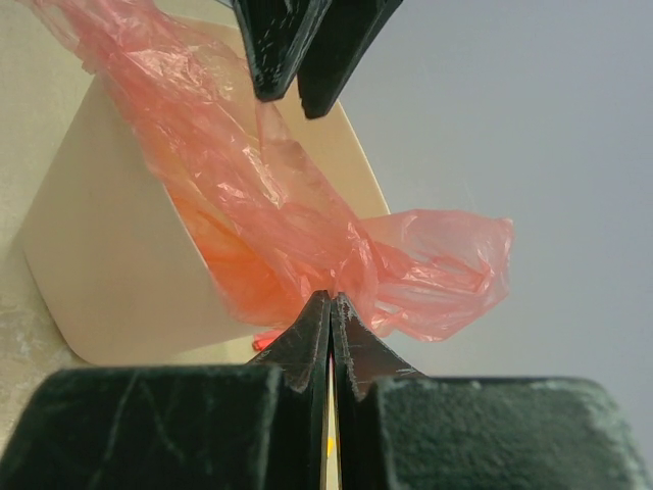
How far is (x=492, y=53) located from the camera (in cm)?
61.6

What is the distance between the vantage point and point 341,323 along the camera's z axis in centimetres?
10.9

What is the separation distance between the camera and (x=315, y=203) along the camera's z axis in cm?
18.8

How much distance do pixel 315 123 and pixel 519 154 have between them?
372 mm

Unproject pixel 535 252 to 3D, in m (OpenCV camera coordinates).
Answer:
(0.293, 0.002, 0.583)

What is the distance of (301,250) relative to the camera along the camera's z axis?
17.7 cm

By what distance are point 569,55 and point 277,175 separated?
55.5 centimetres

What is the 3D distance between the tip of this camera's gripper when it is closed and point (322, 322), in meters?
0.039

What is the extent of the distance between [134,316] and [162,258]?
0.076 m

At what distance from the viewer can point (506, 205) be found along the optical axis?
0.607 m

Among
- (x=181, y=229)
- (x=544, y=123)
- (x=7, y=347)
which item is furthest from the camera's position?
(x=544, y=123)

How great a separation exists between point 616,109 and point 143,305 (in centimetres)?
59.8

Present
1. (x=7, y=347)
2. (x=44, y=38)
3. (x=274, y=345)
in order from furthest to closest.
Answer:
(x=44, y=38), (x=7, y=347), (x=274, y=345)

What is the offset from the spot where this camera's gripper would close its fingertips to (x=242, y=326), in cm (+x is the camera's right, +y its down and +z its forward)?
(-5.0, 2.4, 7.3)

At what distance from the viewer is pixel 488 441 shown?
30 mm

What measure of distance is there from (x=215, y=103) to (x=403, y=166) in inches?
21.59

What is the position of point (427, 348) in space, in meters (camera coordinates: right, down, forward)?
(0.158, 0.167, 0.687)

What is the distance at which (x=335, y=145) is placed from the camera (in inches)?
14.35

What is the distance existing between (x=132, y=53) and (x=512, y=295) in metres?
0.574

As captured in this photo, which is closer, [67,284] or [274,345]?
[274,345]

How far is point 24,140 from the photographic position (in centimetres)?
40.2

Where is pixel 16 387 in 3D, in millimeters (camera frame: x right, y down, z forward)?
(-267, 115, 334)

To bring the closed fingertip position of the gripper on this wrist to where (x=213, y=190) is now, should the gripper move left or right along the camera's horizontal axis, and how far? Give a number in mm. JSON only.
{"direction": "left", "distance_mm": 55}

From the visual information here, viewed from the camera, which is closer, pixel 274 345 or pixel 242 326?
pixel 274 345

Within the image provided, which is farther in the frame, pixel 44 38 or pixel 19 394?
pixel 44 38

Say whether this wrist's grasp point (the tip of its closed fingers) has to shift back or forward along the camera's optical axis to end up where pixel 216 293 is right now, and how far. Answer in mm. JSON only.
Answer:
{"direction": "forward", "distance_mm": 65}

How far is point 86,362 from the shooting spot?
14.78 inches
